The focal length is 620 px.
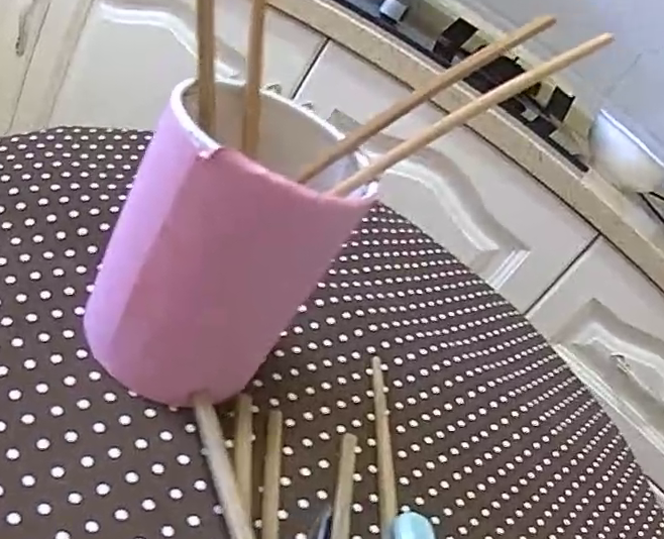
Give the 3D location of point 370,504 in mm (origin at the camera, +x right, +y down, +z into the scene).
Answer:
(18, 101, 255)

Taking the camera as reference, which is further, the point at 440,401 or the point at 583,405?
the point at 583,405

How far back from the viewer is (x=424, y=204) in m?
0.797

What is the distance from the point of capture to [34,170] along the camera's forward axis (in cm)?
31.6

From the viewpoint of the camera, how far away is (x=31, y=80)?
0.872 meters

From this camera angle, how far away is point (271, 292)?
0.218 meters

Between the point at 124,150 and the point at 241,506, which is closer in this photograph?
the point at 241,506

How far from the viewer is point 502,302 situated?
50.1 cm

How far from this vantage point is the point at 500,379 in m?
0.400

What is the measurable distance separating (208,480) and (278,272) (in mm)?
83

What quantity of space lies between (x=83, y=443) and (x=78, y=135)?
0.238 metres

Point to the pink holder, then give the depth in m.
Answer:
[218,283], 0.207 m

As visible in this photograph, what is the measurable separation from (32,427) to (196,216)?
0.311ft

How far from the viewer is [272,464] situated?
0.778 ft

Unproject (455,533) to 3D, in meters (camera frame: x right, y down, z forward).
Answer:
(0.060, 0.121, 0.269)

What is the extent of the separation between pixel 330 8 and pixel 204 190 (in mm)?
613

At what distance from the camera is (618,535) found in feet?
1.137

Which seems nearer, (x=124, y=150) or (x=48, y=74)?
(x=124, y=150)
